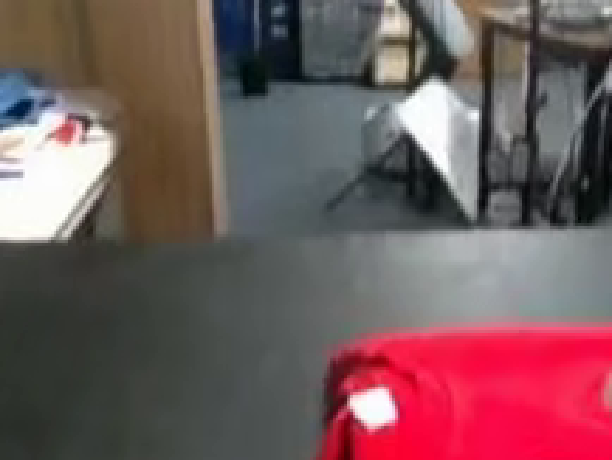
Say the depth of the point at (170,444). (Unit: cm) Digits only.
45.5
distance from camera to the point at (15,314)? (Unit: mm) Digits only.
619
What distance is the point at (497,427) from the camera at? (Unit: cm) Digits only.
39.0
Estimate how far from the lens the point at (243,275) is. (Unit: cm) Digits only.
67.5
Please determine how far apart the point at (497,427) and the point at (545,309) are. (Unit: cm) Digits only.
23.1
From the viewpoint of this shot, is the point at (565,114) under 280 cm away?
No.
